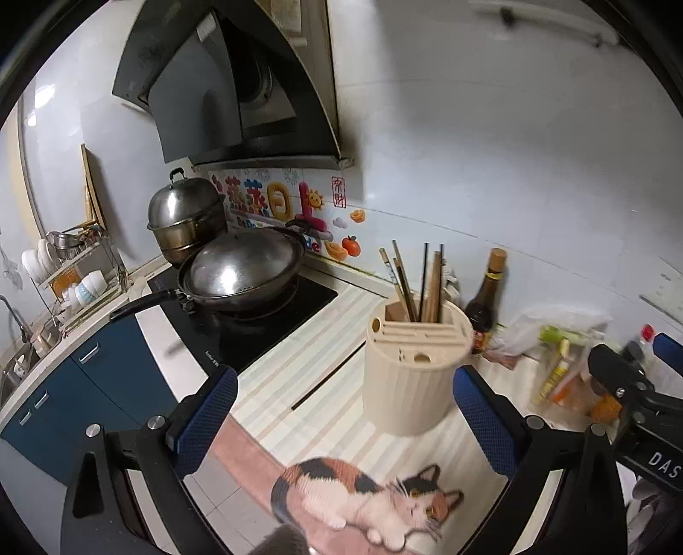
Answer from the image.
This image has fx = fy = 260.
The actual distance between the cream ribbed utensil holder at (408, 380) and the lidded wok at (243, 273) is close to 43cm.
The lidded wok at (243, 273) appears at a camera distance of 57cm.
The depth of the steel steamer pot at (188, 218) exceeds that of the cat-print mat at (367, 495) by 39cm.
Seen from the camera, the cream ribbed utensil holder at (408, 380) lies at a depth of 30cm.
